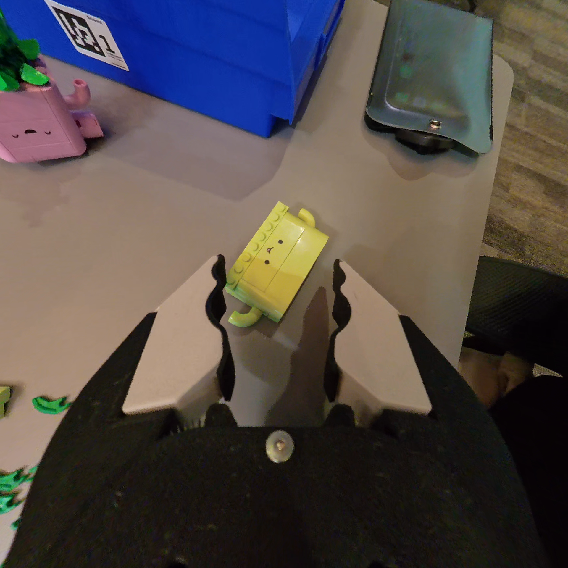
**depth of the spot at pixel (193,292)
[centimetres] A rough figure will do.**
Close to 10 centimetres.

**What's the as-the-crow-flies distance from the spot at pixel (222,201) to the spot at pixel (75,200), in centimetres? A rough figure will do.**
10 centimetres or so.

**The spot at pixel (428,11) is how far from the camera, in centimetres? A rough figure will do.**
Roughly 25 centimetres from the viewpoint.

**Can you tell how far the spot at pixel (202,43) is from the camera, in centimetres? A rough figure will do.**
14 centimetres from the camera.

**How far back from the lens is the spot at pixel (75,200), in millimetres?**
Looks like 166 millimetres.

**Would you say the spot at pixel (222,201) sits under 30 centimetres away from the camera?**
yes

